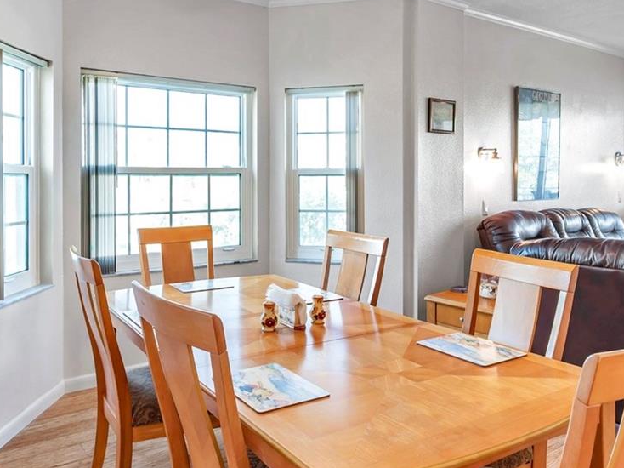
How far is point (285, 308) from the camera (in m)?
2.082
